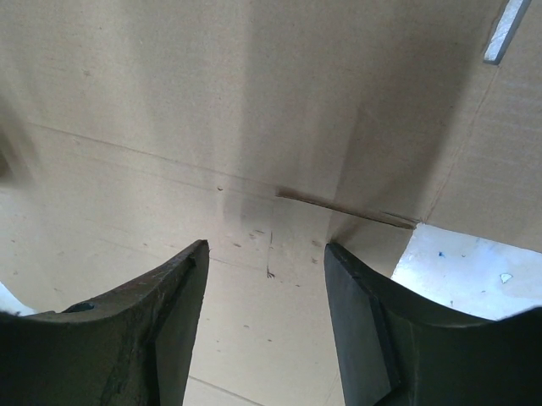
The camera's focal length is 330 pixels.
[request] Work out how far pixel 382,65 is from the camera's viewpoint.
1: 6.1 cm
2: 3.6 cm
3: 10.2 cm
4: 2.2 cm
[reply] 3
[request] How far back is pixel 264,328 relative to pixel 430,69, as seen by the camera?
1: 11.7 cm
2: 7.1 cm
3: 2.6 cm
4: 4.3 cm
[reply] 1
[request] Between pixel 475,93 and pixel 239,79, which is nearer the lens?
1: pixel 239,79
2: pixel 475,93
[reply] 2
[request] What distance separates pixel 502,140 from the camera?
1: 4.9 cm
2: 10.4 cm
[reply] 2
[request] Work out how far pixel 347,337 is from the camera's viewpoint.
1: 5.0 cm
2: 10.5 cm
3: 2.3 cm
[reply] 2
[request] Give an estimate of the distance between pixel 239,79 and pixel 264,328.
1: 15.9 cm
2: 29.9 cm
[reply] 1
